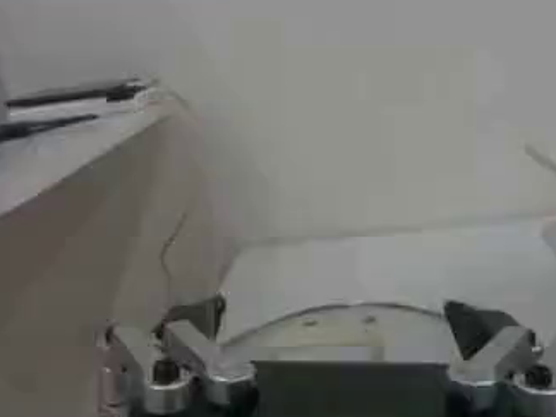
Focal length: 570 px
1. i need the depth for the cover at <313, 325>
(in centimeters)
54.1 cm or so.
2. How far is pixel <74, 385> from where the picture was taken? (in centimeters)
About 91.2 cm.
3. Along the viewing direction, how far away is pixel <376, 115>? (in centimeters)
It's 66.9 cm away.
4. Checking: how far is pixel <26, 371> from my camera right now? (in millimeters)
It's about 918 mm away.
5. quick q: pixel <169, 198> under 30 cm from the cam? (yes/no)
No.
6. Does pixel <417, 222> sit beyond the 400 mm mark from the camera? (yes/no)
Yes.
